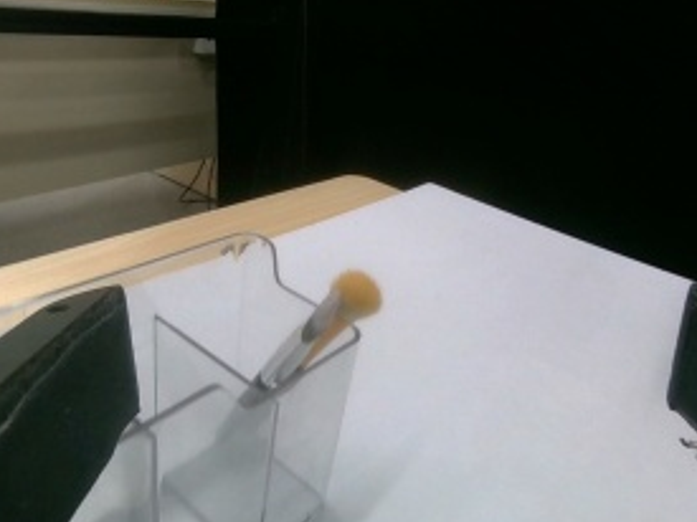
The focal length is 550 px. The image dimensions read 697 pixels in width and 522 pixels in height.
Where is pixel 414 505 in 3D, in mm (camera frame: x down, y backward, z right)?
(104, -232, 28)

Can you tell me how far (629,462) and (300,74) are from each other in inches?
51.31

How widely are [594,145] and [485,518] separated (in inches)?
40.41

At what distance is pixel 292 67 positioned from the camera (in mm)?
1397

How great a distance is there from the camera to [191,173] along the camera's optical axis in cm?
208.2

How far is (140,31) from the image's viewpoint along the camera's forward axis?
1069 millimetres

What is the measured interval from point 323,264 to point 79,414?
0.336 m

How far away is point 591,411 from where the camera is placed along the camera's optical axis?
30.7 centimetres

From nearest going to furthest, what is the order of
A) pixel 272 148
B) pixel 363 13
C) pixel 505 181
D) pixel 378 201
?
pixel 378 201, pixel 505 181, pixel 363 13, pixel 272 148

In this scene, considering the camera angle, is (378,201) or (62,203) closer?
(378,201)

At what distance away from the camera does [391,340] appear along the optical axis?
1.107 feet

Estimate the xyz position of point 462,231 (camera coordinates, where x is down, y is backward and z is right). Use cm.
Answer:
(-2.7, -51.1, 10.6)

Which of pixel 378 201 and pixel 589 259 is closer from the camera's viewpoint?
pixel 589 259

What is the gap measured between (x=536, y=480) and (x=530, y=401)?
5.8 centimetres

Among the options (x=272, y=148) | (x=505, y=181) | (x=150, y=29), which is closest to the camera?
(x=150, y=29)

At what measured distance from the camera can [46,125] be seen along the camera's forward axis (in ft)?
4.585

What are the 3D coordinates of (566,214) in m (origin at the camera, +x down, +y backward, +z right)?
(-0.100, -1.171, 0.464)

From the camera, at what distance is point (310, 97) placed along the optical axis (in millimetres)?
1502

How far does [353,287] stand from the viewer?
0.123 metres

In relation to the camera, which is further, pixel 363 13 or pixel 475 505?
pixel 363 13

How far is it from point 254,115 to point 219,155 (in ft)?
0.450

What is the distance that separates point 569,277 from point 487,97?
0.852 meters

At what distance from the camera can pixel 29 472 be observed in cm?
6.3
